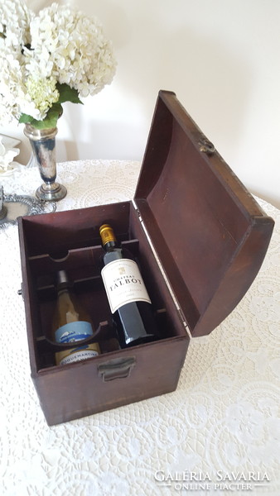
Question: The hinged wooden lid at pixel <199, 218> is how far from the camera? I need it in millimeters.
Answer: 793

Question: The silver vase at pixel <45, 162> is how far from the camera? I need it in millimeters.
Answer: 1087

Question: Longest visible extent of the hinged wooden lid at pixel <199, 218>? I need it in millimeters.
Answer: 414

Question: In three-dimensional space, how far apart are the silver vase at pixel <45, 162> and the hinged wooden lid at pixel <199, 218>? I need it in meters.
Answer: 0.477

